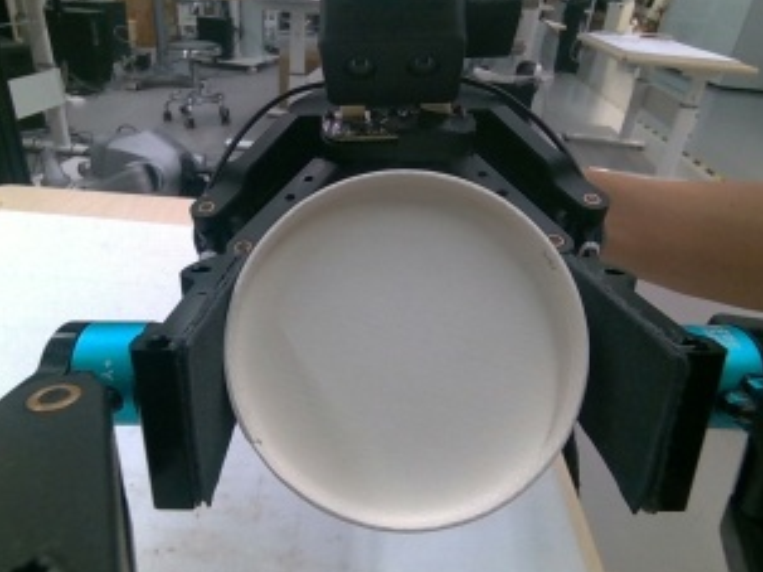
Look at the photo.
Operator: Determine the physical width of the white paper cup.
Robot: Probably around 5.6 cm.
Operator: How far off is the white paper cup from whoever took this picture?
Robot: About 8.9 cm.
